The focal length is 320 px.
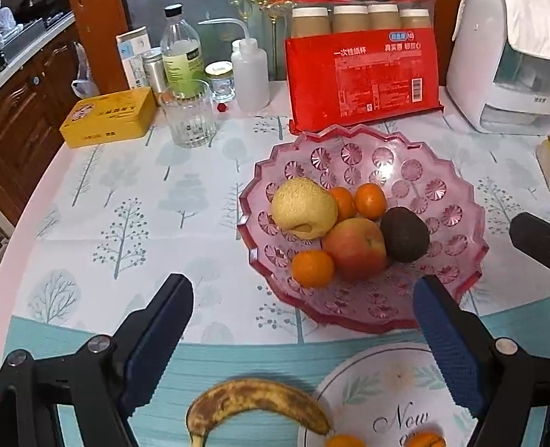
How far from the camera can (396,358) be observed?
30.2 centimetres

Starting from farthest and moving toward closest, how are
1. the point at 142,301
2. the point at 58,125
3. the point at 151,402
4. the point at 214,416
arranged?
the point at 58,125 > the point at 142,301 > the point at 151,402 > the point at 214,416

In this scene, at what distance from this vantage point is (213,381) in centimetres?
30.1

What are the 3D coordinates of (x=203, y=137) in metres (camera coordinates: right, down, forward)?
(-0.120, -0.139, 0.509)

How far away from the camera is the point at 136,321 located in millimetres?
89

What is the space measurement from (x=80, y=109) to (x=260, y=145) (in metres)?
0.39

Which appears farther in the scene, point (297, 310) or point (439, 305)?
point (297, 310)

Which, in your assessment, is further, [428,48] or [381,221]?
[428,48]

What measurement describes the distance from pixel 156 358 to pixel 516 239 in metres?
0.16

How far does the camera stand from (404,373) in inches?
11.50

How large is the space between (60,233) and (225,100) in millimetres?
383

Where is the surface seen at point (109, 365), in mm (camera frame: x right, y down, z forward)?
(-45, 39, 73)

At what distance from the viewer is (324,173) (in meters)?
0.42

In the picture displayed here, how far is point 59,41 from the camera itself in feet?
4.02

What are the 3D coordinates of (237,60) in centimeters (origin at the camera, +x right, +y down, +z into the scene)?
(-6.7, -27.2, 49.0)

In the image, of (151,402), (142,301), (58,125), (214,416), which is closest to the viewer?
(214,416)

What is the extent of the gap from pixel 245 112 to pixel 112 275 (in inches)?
14.22

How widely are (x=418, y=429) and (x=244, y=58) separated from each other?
1.885 ft

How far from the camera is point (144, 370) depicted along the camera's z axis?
0.08 metres

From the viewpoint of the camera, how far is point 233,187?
0.45m

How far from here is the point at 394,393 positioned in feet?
0.92

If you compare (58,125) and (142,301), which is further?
(58,125)
